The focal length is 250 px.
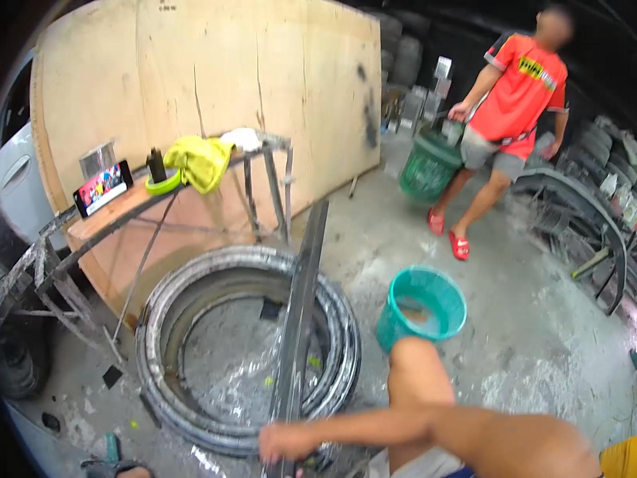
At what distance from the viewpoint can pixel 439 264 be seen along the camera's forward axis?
1.17m

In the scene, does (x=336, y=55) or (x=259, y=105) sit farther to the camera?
(x=336, y=55)

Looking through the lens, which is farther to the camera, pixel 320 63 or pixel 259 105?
pixel 320 63

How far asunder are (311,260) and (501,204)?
1.97 m

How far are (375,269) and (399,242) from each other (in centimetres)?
28.2

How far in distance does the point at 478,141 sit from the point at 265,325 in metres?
1.24

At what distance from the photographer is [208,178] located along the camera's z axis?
51.4 cm

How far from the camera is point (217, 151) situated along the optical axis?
55.5 cm

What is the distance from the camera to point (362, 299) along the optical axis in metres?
0.99

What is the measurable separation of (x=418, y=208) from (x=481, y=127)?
31.19 inches

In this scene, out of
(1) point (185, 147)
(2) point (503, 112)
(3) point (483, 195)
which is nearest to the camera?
(1) point (185, 147)

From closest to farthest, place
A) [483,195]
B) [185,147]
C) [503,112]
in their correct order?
[185,147] → [503,112] → [483,195]

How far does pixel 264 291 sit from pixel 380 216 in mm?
881

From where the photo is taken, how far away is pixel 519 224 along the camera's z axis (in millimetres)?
1620

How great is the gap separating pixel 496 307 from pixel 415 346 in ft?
2.94

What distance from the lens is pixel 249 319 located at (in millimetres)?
862

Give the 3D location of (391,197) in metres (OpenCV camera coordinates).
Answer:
(0.504, -0.291, 1.630)

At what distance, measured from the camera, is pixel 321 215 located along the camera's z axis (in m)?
0.94

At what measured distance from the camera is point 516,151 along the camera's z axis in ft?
2.83

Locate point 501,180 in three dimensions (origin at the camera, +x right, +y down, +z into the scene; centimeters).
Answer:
(87.2, -30.3, 91.4)

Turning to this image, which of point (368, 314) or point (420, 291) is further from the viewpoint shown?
point (368, 314)

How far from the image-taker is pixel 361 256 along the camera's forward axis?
1.18 meters

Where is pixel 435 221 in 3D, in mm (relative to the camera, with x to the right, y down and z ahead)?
(710, -112, 1377)
